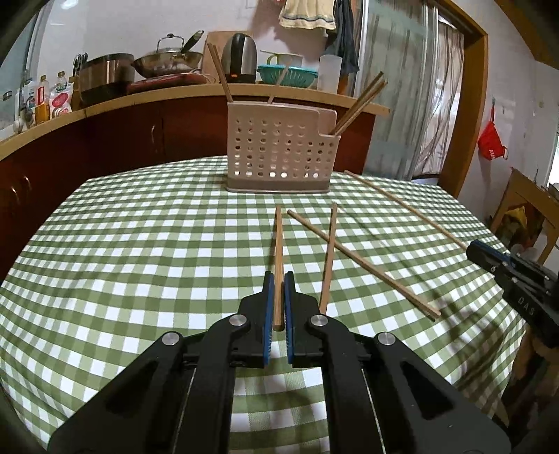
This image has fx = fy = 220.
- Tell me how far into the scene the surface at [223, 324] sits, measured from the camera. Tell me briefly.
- It's 2.8 inches away.
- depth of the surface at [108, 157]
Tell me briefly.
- It's 23.5 inches away.
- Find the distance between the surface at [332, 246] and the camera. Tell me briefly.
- It's about 10.1 inches away.
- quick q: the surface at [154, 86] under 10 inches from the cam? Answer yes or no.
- no
